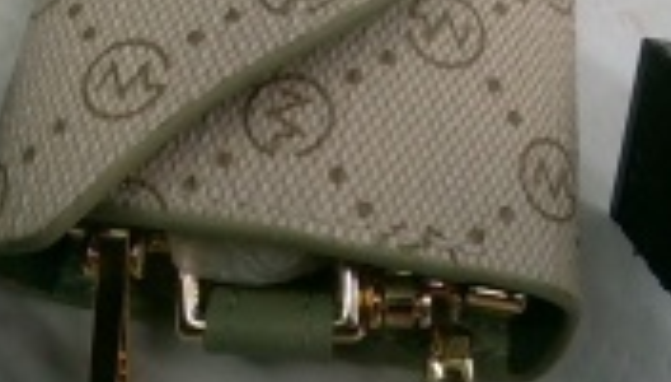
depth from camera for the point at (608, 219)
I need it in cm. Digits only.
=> 10.5
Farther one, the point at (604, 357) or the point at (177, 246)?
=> point at (604, 357)
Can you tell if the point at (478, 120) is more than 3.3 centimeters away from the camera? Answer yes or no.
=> Yes.
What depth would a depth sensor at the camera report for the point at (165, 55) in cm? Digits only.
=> 7.2
